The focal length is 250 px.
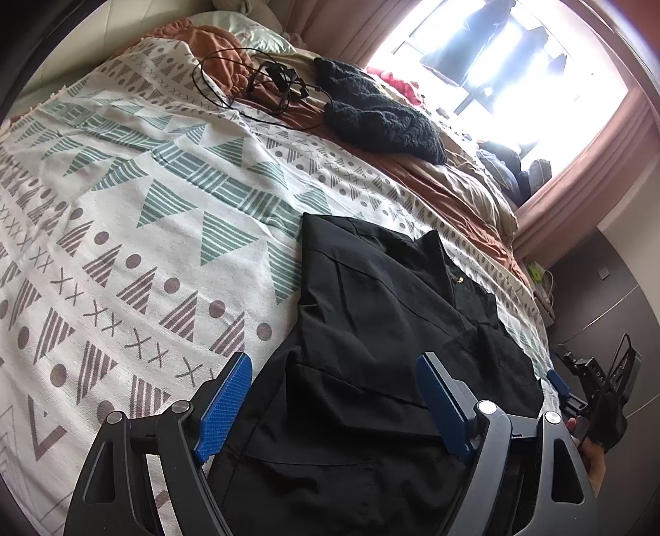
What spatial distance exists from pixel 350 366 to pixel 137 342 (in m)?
0.17

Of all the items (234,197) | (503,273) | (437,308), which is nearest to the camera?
(234,197)

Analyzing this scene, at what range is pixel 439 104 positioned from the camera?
4.834 feet

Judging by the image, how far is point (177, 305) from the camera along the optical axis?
17.8 cm

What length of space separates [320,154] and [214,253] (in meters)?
0.34

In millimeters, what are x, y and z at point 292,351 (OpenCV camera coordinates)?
(-28, 48, 180)

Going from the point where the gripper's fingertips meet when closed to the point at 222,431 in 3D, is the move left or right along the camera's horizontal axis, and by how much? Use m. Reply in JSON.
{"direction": "left", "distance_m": 0.040}

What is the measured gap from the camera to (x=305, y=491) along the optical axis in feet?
0.44

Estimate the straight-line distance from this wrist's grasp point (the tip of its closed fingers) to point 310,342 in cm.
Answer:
6.9

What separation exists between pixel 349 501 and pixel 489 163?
1877mm

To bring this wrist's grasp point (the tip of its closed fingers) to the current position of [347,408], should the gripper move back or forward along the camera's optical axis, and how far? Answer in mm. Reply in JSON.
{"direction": "forward", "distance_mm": 56}

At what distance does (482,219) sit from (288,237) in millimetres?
859

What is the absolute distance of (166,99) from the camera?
32.7cm

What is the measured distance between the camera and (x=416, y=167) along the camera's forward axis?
2.174 feet

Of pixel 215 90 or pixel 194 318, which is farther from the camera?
pixel 215 90

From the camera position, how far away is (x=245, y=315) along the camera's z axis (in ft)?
0.68

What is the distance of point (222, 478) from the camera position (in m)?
0.11

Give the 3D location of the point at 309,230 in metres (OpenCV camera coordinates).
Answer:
(-0.026, -0.067, 0.303)

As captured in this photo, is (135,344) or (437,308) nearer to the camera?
(135,344)

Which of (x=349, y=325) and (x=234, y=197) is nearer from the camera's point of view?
(x=349, y=325)

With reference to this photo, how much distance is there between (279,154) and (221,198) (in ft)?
0.59

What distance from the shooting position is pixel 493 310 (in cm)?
45.0

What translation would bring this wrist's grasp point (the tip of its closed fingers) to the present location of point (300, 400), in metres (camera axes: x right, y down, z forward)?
(-0.022, 0.051, 0.043)

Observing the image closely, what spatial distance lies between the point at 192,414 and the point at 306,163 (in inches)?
17.62

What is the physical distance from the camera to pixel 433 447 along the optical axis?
0.21 m

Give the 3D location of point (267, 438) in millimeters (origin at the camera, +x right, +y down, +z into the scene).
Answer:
(-42, 102, 144)

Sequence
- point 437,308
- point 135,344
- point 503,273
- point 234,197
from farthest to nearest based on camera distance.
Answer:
1. point 503,273
2. point 437,308
3. point 234,197
4. point 135,344
